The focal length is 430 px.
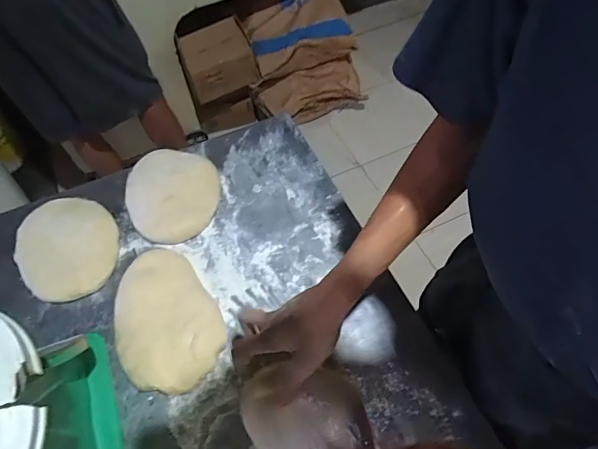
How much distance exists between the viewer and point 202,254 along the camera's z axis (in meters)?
0.68

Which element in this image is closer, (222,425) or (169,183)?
(222,425)

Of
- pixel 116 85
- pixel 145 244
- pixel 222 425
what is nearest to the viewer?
pixel 222 425

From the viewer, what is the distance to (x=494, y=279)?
42.3 centimetres

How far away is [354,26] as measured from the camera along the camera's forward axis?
214.3 cm

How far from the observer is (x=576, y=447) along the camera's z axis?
429 millimetres

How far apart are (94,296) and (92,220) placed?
0.12m

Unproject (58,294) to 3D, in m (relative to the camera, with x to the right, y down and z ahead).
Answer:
(-0.350, 0.102, 0.625)

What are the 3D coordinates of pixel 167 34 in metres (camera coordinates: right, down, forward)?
(-0.426, -0.614, 1.384)

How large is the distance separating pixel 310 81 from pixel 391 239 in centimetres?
148.7

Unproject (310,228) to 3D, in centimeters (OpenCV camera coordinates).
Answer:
(1.8, 0.7, 69.7)

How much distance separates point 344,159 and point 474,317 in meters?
1.51

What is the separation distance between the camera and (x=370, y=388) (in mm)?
565

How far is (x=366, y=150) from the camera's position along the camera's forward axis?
6.527 feet

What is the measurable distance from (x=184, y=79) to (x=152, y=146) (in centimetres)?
27.4

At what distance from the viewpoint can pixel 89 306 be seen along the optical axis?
0.64 meters

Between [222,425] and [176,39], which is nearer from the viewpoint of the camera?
[222,425]

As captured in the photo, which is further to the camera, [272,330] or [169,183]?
[169,183]

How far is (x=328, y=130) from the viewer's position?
193.1 centimetres

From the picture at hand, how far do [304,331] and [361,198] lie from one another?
1.33 metres

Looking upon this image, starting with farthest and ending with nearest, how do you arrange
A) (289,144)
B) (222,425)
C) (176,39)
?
1. (176,39)
2. (289,144)
3. (222,425)

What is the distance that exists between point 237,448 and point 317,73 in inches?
60.88

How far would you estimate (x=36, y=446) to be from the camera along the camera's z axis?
1.047ft
